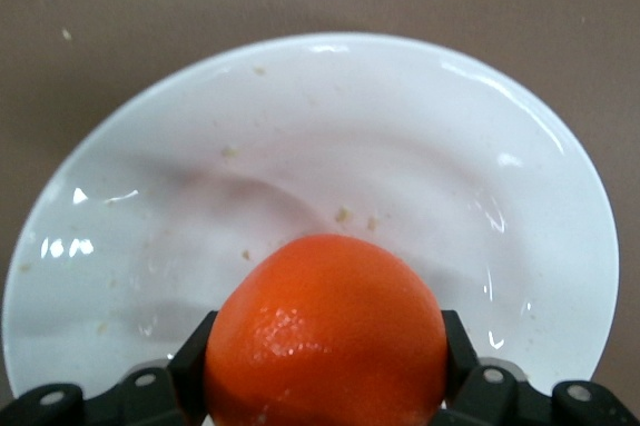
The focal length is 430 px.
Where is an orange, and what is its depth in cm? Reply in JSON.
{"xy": [327, 337], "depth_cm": 10.9}
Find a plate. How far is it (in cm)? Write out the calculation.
Pixel: (394, 142)
Opposite edges: (29, 215), (610, 211)
Apparent span = sqrt((610 - 29)^2 + (215 - 211)^2) = 581 px
Actual span ≈ 19.9 cm
Depth = focal length * actual span / apparent span = 430 * 19.9 / 581 = 14.7 cm
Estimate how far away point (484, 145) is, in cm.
15.4
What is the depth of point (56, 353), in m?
0.155
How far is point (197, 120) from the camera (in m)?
0.137
